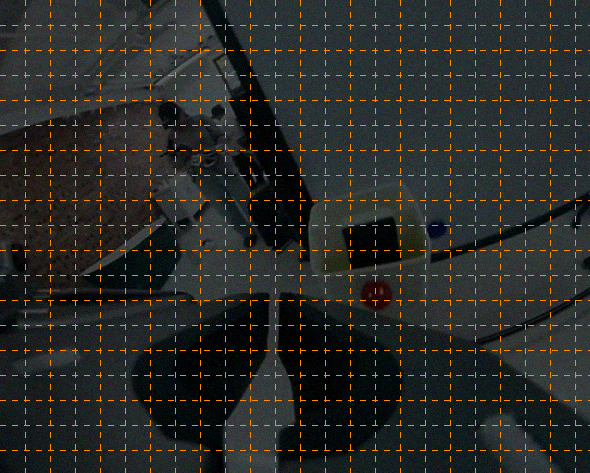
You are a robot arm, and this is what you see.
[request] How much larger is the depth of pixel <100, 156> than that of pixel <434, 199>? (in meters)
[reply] 2.01 m
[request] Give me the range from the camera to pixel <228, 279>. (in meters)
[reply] 1.92 m
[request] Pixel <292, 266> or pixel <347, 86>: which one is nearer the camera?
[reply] pixel <347, 86>
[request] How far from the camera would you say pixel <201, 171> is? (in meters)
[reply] 1.71 m
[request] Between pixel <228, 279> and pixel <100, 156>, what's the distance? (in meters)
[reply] 2.72 m
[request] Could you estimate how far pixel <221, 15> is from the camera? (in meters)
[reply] 0.14 m
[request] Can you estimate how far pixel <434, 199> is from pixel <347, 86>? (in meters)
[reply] 0.18 m
